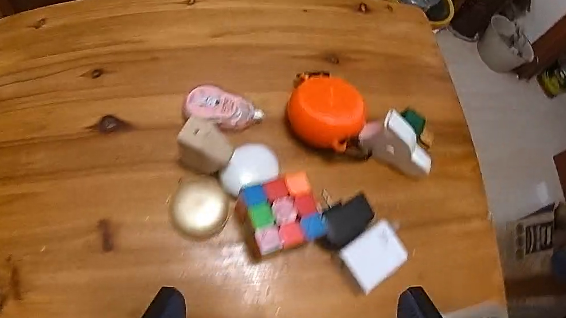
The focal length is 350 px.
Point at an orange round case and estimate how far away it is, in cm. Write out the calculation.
Location: (327, 111)
Opposite edges: (289, 97), (363, 127)
Span in pixels = √((363 − 289)² + (127 − 97)²) = 80 px
Real span ≈ 7.4 cm
Distance from the camera = focal length × real span ÷ span in pixels = 350 × 7.4 ÷ 80 = 32.4 cm
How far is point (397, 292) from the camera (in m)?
0.330
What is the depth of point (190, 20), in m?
0.362
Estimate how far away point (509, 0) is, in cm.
109.7
